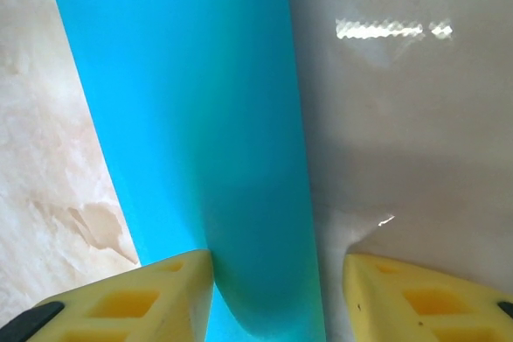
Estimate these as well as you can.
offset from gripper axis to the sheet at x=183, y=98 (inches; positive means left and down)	[+1.0, -1.7]
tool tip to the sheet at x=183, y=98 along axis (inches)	0.6
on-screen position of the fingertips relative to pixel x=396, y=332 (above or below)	above
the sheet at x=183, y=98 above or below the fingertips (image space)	above
